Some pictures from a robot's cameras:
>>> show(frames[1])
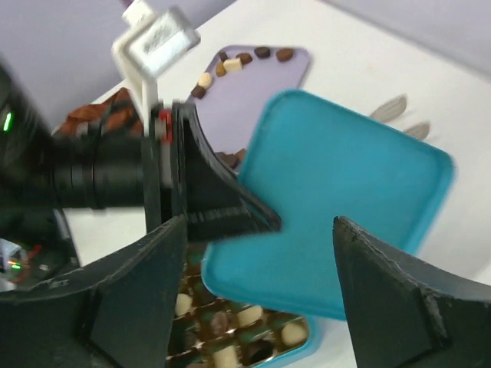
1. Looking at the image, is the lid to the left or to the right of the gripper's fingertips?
right
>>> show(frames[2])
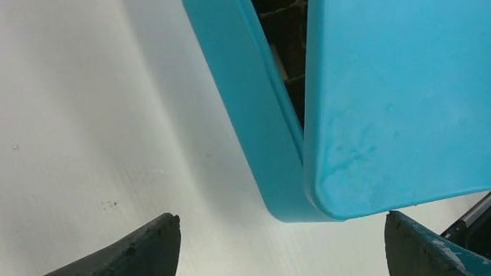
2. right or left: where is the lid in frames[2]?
right
